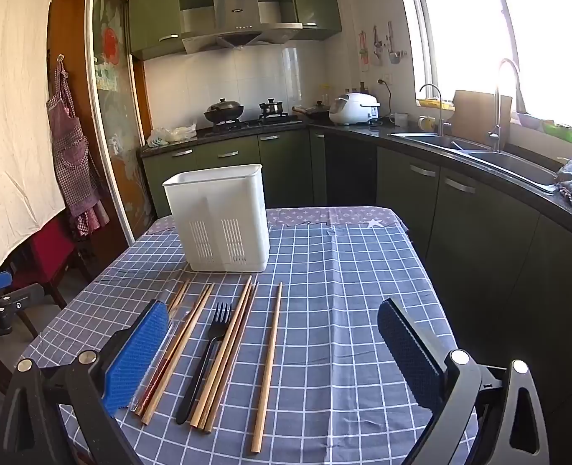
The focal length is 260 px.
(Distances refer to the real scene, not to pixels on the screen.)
Going straight from the point at (333,181) to the point at (352,54) covers 1.19 metres.
The point at (202,125) has a depth from the camera of 2.11 metres.
The point at (365,349) lies at roughly 0.26 metres from the camera.
Between the point at (393,217) and the point at (282,342), the nearer to the camera turns out to be the point at (282,342).
Measured from the camera, the point at (333,181) is 1.68 metres away.
Measured in 3D, the distance from the point at (282,342) to the point at (120,198) is 1.38 metres.
Looking through the camera, the point at (352,54) is about 1.75 metres away.
The point at (120,198) lies at roughly 1.24 metres from the camera.
